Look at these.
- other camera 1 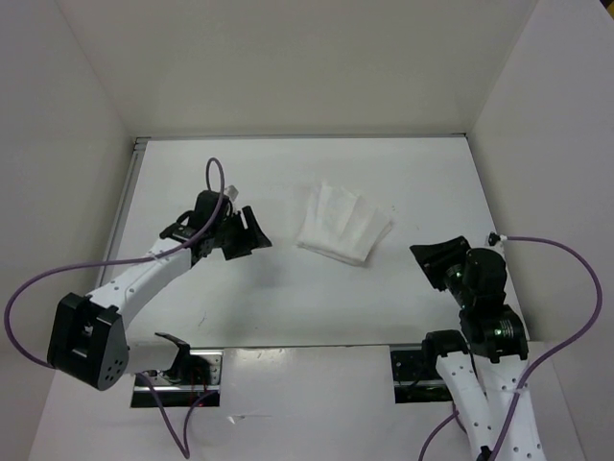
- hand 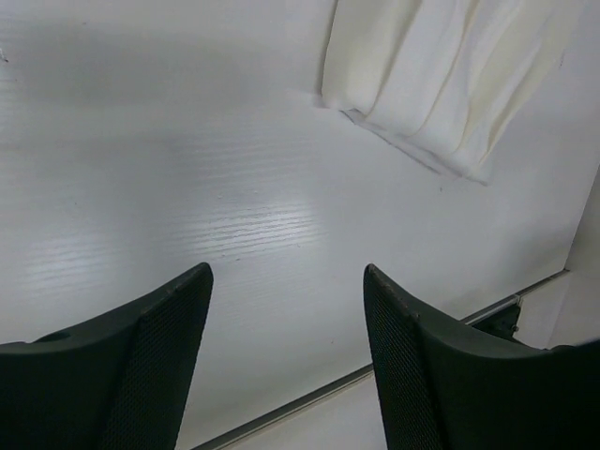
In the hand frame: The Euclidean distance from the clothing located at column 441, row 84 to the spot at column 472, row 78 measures 1.9 inches.
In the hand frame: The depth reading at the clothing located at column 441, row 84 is 11.0 inches.
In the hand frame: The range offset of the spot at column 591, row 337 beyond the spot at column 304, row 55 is 17.1 inches.
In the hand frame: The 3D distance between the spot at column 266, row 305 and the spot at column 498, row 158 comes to 12.5 inches.
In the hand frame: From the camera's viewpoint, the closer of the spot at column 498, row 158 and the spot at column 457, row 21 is the spot at column 457, row 21.
